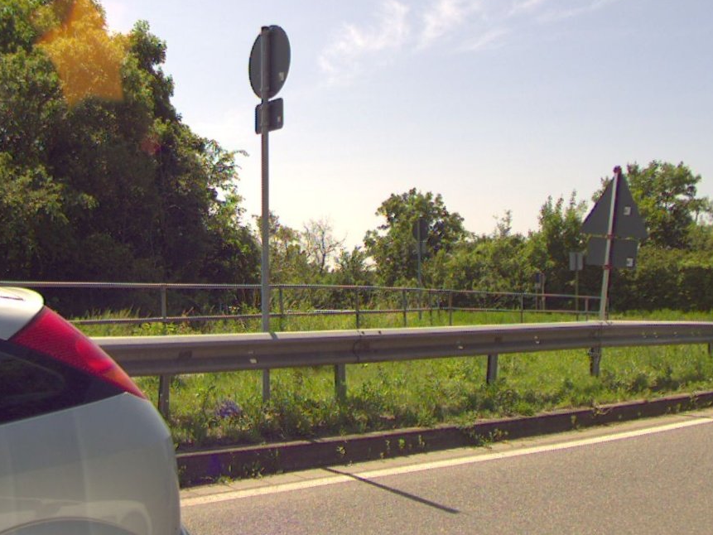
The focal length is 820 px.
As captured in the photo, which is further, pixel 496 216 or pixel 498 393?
pixel 496 216

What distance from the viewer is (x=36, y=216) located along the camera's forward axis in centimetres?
1916

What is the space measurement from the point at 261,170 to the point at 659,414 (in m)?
5.05

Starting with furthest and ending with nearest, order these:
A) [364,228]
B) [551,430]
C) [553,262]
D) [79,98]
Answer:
[364,228] → [553,262] → [79,98] → [551,430]

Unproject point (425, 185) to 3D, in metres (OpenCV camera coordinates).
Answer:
(5.25, -6.39, 68.95)

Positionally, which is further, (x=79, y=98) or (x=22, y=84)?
(x=79, y=98)

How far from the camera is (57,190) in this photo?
756 inches

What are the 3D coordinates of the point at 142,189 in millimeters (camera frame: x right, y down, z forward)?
(-6920, -2447, 25721)

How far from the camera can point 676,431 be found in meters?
8.28

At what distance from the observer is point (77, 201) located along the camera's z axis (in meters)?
23.0

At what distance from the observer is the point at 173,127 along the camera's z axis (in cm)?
2922

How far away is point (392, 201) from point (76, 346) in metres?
65.6

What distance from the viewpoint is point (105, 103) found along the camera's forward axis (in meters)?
21.9

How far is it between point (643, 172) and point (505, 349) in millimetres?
56087

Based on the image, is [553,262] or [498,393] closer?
[498,393]

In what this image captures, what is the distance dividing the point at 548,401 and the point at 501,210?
57.1 metres

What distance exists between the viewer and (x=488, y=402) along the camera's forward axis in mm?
8265

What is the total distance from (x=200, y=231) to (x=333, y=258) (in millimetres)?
43803

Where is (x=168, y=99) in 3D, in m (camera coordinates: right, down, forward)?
(-7.88, -6.82, 33.50)

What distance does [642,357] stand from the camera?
12.3 m

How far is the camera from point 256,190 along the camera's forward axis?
22.5 ft

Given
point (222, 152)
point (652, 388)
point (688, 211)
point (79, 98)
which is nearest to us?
point (652, 388)

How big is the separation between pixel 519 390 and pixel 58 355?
610 cm
